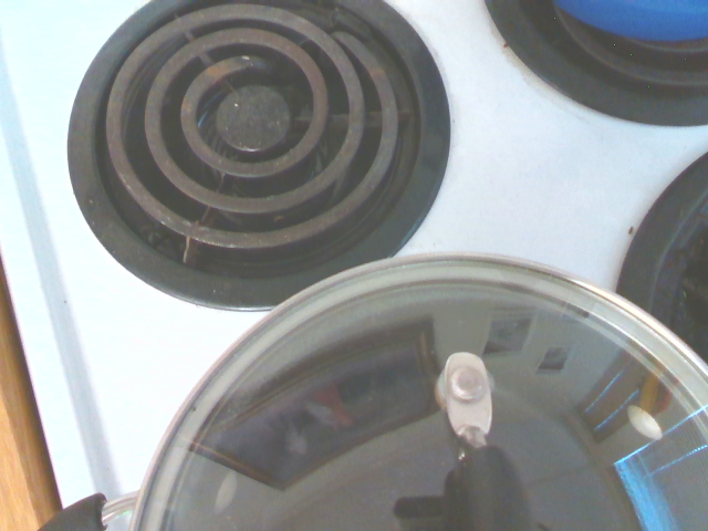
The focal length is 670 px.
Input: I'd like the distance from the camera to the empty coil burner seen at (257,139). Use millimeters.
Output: ~315 millimeters.
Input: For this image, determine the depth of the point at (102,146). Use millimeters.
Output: ~320 millimeters.
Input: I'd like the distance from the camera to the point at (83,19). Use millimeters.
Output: ~342 millimeters.
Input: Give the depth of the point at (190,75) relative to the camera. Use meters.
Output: ~0.328 meters.
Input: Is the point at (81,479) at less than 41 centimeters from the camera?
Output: Yes.
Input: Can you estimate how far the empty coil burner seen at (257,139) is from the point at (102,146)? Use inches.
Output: ~2.9 inches.
